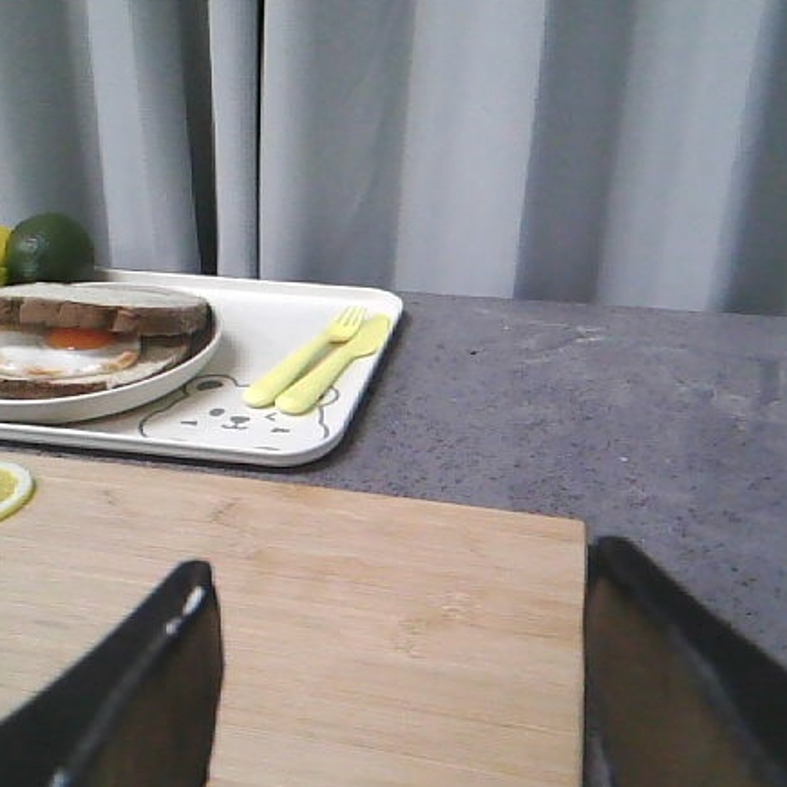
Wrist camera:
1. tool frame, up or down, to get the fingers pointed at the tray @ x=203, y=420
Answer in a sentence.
In the gripper's frame, the vertical direction toward the tray @ x=203, y=420 is down.
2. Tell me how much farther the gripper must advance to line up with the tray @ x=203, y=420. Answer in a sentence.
In the pointing direction, the distance still to close between the jaws and the tray @ x=203, y=420 is 0.400 meters.
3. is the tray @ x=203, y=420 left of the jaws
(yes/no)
yes
